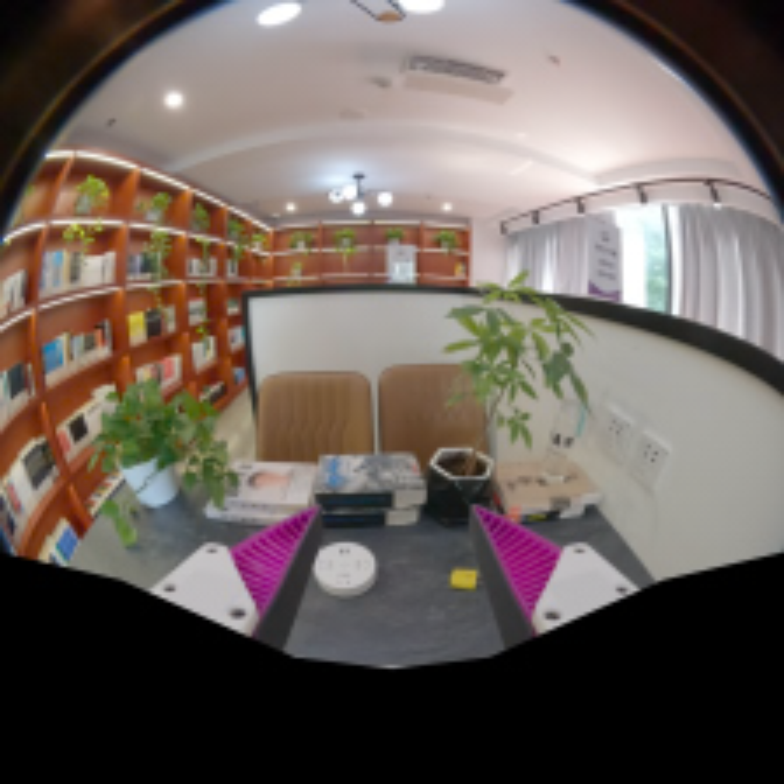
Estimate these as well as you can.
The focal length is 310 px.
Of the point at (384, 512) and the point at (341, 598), the point at (341, 598) is lower.
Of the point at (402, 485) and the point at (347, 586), the point at (347, 586) is lower.
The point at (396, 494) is 7.2 centimeters above the work surface.
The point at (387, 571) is 0.0 centimeters above the work surface.
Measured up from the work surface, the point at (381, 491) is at 8.0 centimeters.
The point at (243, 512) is 2.2 centimeters above the work surface.
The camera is 43.8 centimeters above the work surface.
